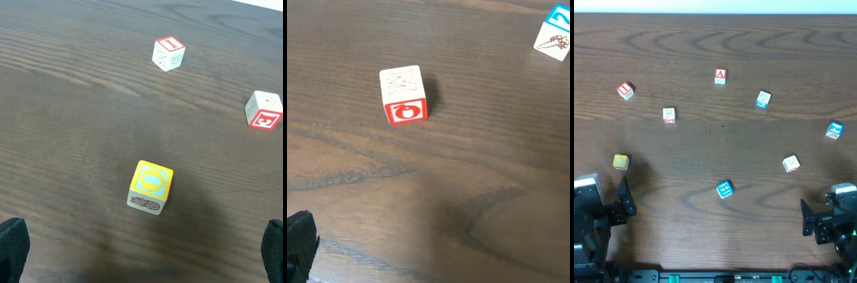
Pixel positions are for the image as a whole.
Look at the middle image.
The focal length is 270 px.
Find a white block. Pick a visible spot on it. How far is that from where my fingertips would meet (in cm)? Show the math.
Where the fingertips would meet: pixel (442, 231), depth ≈ 9.5 cm
White block: pixel (403, 95), depth ≈ 18.8 cm
Forward = object depth - fingertip depth = 18.8 - 9.5 = 9.3 cm
Right of the fingertips ≈ -2.7 cm
Down from the fingertips ≈ -6.1 cm
Distance = √(forward² + right² + down²) = √(9.3² + (-2.7)² + (-6.1)²) = 11.4 cm
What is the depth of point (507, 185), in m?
0.189
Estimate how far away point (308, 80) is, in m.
0.230
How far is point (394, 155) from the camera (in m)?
0.199
